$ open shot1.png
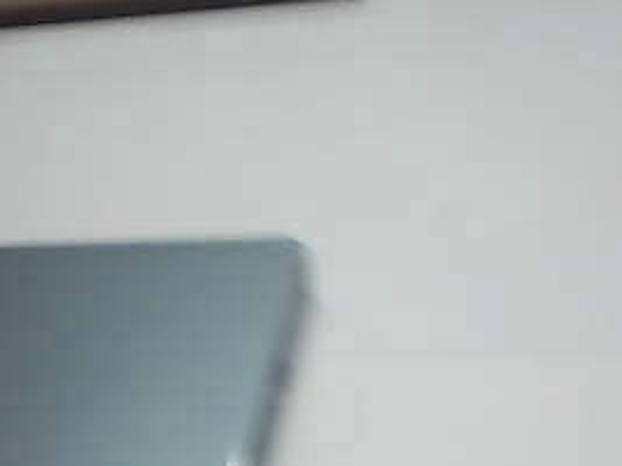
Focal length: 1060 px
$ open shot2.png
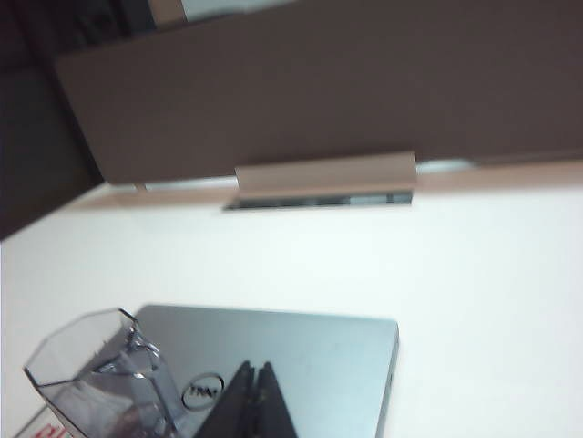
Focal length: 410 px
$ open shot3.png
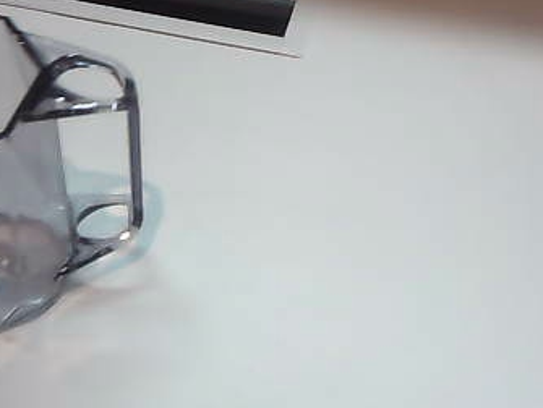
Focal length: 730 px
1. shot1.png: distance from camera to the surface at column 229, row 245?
roughly 15.2 inches
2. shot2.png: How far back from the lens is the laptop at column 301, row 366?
roughly 15.0 inches
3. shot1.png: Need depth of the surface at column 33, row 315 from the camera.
roughly 14.4 inches
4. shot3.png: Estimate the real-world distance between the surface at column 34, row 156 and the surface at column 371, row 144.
roughly 7.0 inches
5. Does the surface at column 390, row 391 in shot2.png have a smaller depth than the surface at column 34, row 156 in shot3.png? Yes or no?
no
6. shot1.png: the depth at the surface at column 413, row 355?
roughly 13.8 inches
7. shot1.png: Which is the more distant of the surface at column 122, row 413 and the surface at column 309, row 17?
the surface at column 309, row 17
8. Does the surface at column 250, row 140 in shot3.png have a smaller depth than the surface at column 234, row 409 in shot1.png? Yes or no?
no
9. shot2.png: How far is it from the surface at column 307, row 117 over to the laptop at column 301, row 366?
roughly 20.8 inches
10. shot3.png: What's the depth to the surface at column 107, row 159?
roughly 13.9 inches
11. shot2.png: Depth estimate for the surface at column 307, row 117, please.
roughly 31.3 inches
